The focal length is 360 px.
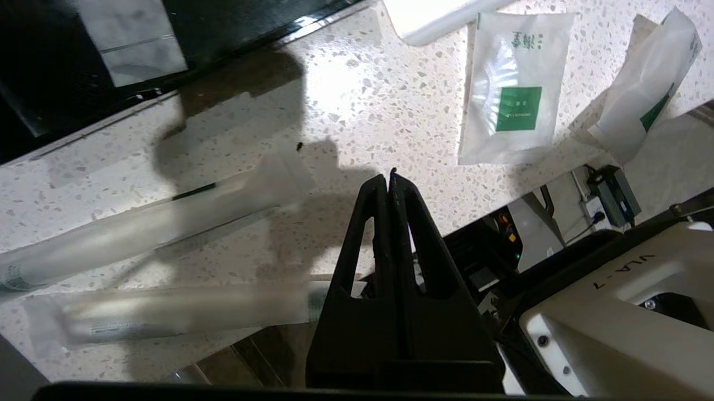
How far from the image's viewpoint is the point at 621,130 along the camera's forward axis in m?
0.249

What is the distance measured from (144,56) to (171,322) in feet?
0.555

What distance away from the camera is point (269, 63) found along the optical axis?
0.218 meters

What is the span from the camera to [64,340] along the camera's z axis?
0.788 ft

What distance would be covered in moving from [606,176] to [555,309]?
1217 millimetres

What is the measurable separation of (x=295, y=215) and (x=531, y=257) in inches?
38.80

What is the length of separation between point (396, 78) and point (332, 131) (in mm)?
54

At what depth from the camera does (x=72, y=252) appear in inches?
8.55

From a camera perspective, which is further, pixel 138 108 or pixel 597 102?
pixel 597 102

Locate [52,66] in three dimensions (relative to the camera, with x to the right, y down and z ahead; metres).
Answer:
(-0.163, -0.073, 0.190)

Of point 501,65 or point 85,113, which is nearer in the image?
point 85,113

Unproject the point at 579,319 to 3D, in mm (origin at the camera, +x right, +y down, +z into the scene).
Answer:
(182, 96, 296)

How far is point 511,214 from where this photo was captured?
3.319 feet

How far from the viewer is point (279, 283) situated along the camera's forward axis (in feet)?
0.853

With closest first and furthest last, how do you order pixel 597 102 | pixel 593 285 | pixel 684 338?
1. pixel 684 338
2. pixel 597 102
3. pixel 593 285

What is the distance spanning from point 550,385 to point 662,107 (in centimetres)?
25.7

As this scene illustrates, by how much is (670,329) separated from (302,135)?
272 millimetres

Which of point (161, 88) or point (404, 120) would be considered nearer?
point (161, 88)

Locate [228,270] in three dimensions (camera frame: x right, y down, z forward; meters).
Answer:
(-0.092, 0.047, 0.253)

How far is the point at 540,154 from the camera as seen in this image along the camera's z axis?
0.265 m

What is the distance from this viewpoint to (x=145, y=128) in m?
0.217

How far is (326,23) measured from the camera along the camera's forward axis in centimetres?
21.7

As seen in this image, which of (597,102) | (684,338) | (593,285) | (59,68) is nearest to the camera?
(59,68)
